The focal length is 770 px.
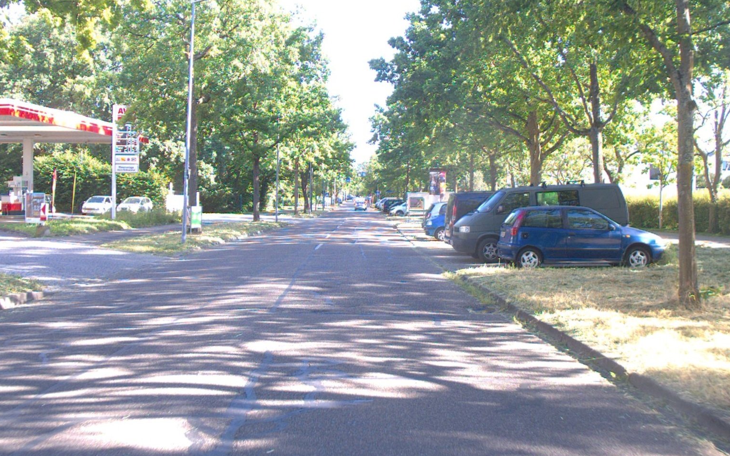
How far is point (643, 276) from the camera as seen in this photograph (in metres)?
15.6

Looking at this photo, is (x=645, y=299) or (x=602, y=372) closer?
(x=602, y=372)

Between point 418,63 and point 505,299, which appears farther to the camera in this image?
point 418,63

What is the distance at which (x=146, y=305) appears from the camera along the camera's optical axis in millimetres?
12507

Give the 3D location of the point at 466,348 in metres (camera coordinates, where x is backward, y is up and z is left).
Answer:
(-8.49, -1.25, -1.11)

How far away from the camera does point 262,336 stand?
350 inches

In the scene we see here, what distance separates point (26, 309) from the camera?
12.9 meters

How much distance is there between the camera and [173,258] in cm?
2367

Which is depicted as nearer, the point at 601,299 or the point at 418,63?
the point at 601,299

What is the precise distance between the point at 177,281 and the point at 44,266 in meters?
5.30

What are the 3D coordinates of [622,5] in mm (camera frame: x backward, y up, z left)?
(-10891, 2999, -3646)

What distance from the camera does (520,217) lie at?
691 inches

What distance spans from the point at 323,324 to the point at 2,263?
45.9ft

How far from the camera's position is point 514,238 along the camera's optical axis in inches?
690

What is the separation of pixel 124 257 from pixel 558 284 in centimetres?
1425

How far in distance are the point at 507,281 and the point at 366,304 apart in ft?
11.3

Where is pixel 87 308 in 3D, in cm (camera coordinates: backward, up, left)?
(-1252, -124, 451)

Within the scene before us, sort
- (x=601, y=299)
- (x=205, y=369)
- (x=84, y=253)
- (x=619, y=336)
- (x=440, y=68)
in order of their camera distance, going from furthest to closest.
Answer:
1. (x=440, y=68)
2. (x=84, y=253)
3. (x=601, y=299)
4. (x=619, y=336)
5. (x=205, y=369)

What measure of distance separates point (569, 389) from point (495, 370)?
0.85 m

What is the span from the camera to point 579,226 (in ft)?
57.2

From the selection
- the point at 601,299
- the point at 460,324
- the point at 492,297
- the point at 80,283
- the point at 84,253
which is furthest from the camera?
the point at 84,253

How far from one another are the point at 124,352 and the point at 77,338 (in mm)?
1405

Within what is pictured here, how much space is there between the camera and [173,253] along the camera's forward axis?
82.9 ft
